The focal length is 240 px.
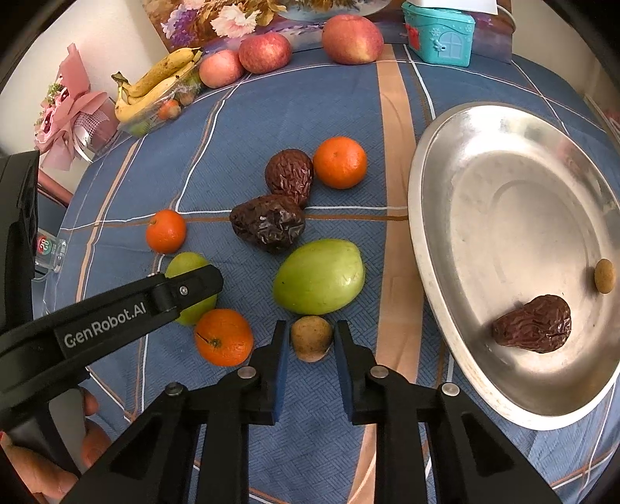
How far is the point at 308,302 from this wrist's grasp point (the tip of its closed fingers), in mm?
23

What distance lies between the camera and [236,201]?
18.1cm

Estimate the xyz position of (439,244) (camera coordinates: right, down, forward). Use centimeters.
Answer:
(7.1, -1.2, 11.6)

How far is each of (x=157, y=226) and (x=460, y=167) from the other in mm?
236

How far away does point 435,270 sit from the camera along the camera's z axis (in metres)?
0.10

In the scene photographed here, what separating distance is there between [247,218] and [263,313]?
60mm

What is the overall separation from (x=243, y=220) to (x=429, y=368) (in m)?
0.14

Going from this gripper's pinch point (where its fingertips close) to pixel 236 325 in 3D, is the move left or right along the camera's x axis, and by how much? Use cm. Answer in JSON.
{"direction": "left", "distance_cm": 4.3}

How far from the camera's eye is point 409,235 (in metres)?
0.14

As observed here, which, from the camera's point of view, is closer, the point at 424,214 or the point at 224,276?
the point at 424,214

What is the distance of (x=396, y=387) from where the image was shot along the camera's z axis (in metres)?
0.07

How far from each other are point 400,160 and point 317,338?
133 millimetres

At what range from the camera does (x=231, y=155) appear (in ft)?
0.66

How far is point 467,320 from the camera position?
10.7cm

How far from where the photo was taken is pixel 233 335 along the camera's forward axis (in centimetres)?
12.5

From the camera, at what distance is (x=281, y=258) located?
155mm

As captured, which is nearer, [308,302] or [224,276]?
[308,302]

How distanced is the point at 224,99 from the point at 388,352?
33.8 cm

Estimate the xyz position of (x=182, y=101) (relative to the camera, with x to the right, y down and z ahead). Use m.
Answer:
(-0.203, -0.264, 0.274)

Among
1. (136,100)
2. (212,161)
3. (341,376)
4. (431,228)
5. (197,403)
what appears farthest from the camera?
(136,100)

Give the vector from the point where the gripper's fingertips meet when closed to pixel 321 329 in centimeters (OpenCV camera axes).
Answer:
(0.5, -0.5, -1.2)

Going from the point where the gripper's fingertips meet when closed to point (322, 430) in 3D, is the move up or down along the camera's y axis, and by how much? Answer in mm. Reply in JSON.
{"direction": "down", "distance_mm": 59}

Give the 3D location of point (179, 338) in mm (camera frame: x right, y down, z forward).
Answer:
(-101, 56, 160)

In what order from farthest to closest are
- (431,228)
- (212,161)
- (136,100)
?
1. (136,100)
2. (212,161)
3. (431,228)

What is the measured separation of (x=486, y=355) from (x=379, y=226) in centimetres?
10.2

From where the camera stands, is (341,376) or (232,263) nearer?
(341,376)

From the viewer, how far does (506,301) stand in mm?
106
